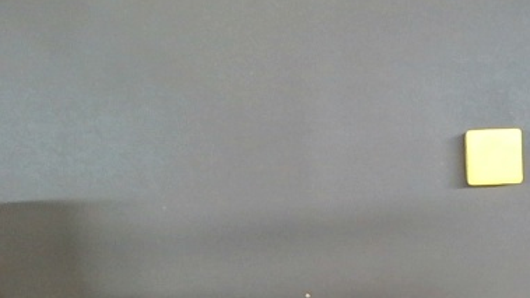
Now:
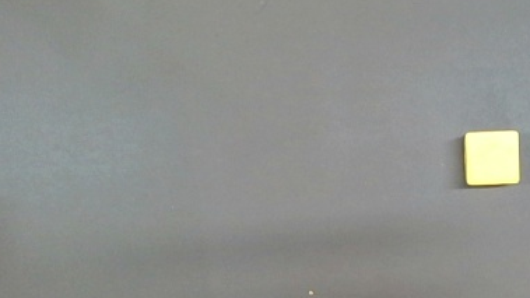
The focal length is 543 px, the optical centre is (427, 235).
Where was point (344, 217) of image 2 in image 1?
[341, 218]
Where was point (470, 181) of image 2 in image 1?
[471, 180]
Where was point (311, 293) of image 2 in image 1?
[307, 295]
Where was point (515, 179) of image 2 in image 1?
[518, 179]
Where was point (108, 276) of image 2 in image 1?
[99, 279]
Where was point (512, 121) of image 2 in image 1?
[515, 117]
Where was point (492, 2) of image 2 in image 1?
out of view
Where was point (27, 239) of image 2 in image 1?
[14, 242]
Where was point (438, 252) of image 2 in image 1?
[438, 254]
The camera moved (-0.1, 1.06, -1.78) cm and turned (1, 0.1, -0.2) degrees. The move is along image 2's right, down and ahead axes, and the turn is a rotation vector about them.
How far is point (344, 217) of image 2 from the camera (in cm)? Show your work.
Same point in image 1: (341, 218)
Lens distortion: small
Corrected for the turn = (341, 218) rotated by (-1, -0.1, 0.2) degrees = (340, 227)
Parallax in y = 227 - 217 = 10 px
Pixels from centre = 227 - 235 = -8 px
Depth = (focal length × move down - pixels from centre × move ahead) / parallax = (543 × 1.06 - (-8) × (-1.78)) / 10 = (575.58 - 14.24) / 10 = 561.34 / 10 = 56.1 cm
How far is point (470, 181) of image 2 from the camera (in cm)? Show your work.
Same point in image 1: (471, 180)
Lens distortion: small
Corrected for the turn = (471, 180) rotated by (-1, -0.1, 0.2) degrees = (470, 190)
Parallax in y = 190 - 181 = 9 px, too small to triangulate
Estimated depth ≈ 50.6 cm
